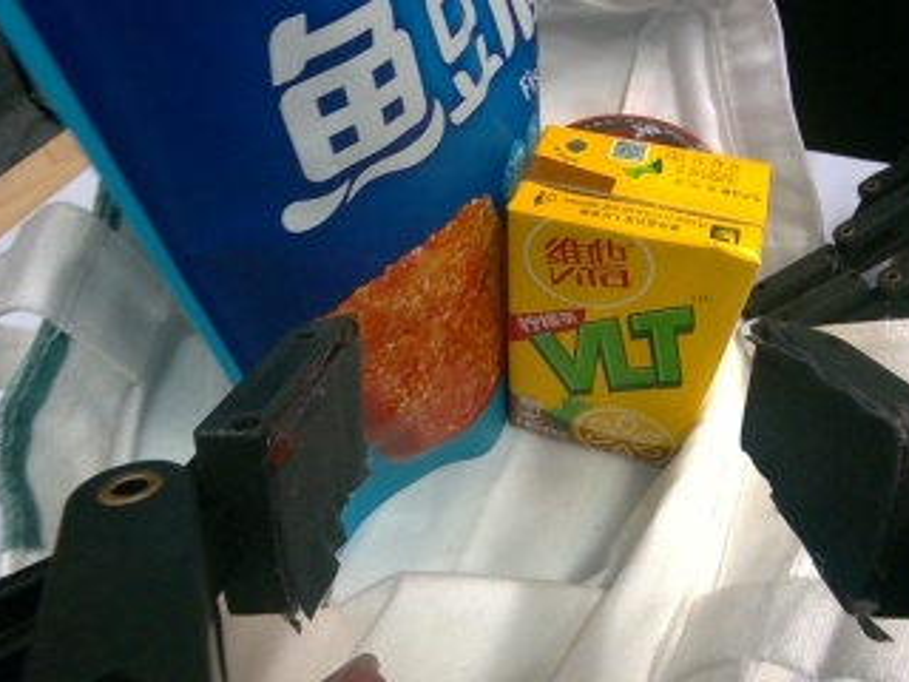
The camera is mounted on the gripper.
Which one is less deep in the scene, the juice box or the blue snack bag?
(A) the juice box (B) the blue snack bag
(B) the blue snack bag
Set the gripper width for the juice box: how wide is it?
(A) 123 mm (B) 16 mm (C) 62 mm (D) 31 mm
(C) 62 mm
